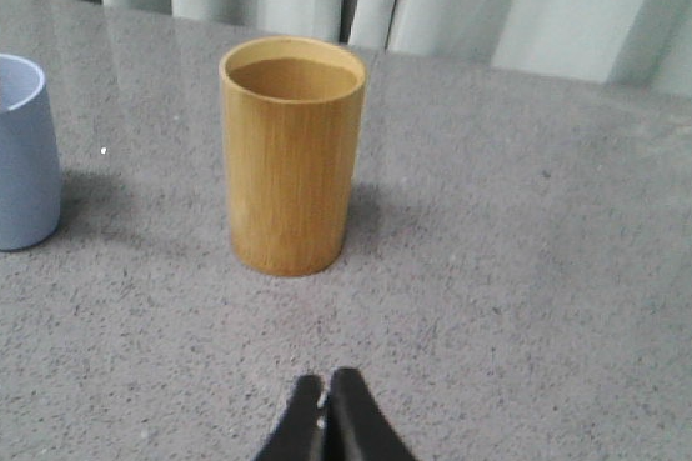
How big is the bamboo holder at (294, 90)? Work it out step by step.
Actual size: about 14.7 cm
Edge pixels: (292, 36), (292, 275)
Apparent size = 275 - 36 = 239 px
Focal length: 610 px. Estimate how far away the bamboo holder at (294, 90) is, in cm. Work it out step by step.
Distance = focal length * actual size / apparent size = 610 * 14.7 / 239 = 37.5 cm
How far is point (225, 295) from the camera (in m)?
0.39
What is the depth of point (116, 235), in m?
0.42
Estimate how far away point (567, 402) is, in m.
0.35
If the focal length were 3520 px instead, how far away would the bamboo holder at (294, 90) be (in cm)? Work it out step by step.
Distance = focal length * actual size / apparent size = 3520 * 14.7 / 239 = 216.5 cm
